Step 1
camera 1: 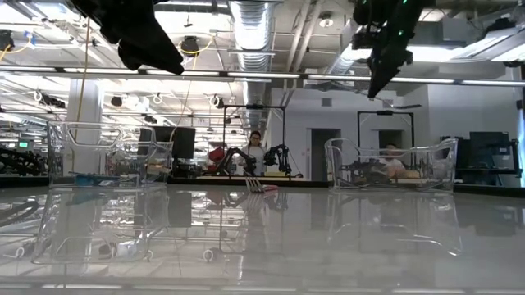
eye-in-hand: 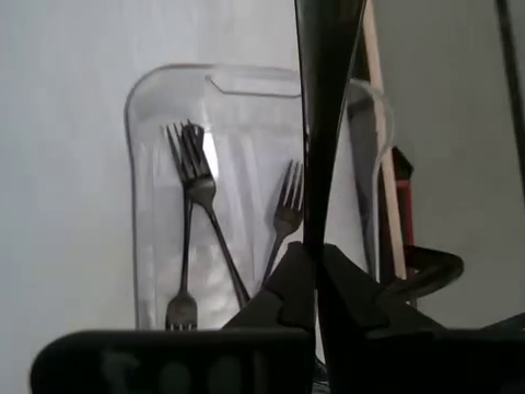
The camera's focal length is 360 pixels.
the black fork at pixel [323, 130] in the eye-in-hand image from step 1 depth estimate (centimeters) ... 8.1
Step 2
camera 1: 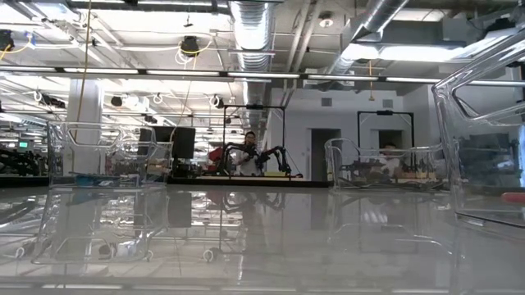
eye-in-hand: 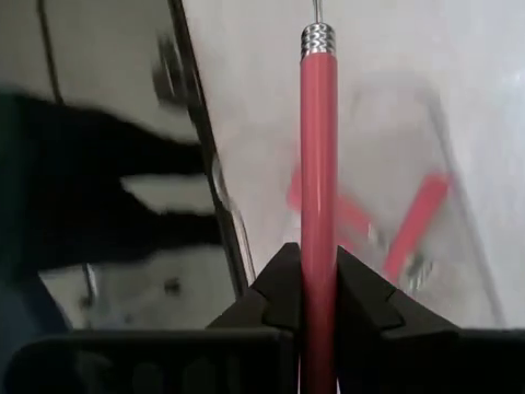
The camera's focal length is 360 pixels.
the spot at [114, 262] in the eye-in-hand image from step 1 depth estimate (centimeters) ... 28.7
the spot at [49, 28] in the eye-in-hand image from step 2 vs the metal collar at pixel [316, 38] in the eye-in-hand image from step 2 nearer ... metal collar at pixel [316, 38] in the eye-in-hand image from step 2
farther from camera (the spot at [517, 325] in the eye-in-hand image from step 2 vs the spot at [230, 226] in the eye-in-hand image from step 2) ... spot at [230, 226] in the eye-in-hand image from step 2
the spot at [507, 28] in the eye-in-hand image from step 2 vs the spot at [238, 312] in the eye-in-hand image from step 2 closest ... spot at [238, 312] in the eye-in-hand image from step 2
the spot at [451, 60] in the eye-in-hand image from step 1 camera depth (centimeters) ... 123.7
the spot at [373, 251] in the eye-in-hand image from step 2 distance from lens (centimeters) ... 32.7
